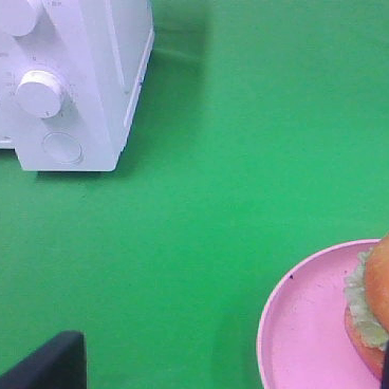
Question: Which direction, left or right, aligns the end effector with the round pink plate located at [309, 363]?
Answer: right

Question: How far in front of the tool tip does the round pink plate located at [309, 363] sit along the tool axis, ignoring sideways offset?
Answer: 0.224 m

